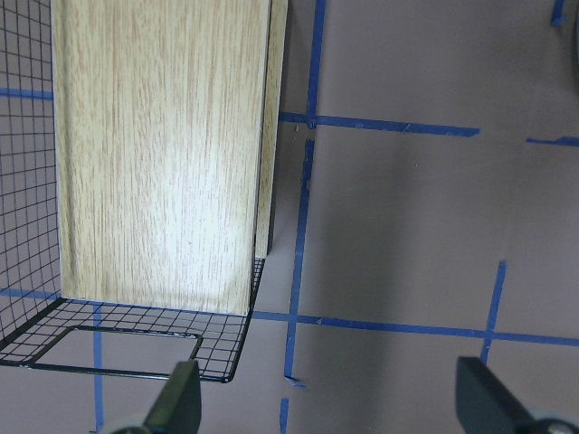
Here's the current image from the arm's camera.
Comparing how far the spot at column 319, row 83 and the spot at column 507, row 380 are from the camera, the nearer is the spot at column 319, row 83.
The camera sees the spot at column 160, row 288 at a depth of 36.6cm.
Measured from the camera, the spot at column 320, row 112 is 45.6cm away.
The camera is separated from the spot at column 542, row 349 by 51.6cm.
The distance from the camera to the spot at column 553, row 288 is 49.8cm.
